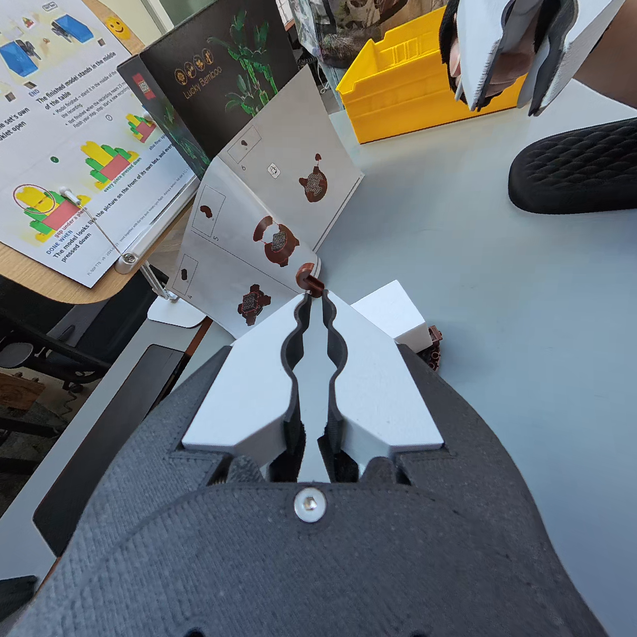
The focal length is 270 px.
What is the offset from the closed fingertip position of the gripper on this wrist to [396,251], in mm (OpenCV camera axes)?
(101, -72, 193)

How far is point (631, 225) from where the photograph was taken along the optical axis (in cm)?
24.8

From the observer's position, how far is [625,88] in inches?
9.28

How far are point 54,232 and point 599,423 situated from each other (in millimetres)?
512

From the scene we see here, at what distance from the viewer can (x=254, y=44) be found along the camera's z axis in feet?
1.020

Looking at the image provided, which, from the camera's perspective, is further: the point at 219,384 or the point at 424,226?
the point at 424,226

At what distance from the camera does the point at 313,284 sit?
0.145 meters

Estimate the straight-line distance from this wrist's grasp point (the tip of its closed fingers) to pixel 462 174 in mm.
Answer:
356

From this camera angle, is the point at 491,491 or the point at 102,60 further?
the point at 102,60

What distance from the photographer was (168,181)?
0.359 meters

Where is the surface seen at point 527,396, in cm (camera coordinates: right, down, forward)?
(16.3, 6.1, 20.9)

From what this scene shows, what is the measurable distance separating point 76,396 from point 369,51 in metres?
2.380

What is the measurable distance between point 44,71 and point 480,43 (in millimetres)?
427

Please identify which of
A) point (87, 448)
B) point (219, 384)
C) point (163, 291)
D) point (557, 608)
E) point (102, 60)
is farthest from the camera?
point (163, 291)

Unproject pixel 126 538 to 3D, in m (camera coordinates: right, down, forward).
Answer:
(-0.033, 0.038, 0.046)

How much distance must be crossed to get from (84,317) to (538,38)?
1.323 metres

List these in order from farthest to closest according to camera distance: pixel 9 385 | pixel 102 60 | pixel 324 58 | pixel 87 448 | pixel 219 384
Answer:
pixel 9 385 > pixel 324 58 > pixel 87 448 > pixel 102 60 > pixel 219 384

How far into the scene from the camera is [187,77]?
27.4 centimetres

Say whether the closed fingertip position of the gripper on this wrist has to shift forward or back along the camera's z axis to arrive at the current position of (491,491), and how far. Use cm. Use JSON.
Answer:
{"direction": "back", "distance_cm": 9.7}

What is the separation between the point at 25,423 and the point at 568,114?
2272 mm

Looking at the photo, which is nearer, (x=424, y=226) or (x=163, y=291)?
(x=424, y=226)

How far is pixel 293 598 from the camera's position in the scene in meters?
0.040

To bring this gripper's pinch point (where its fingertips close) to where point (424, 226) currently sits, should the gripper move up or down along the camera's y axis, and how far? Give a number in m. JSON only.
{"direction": "up", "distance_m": 0.107}

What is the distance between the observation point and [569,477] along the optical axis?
0.177 meters

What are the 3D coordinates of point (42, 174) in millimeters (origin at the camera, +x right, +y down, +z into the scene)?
(-292, -153, 282)

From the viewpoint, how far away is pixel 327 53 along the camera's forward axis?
70.8cm

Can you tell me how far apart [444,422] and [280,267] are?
30.0 cm
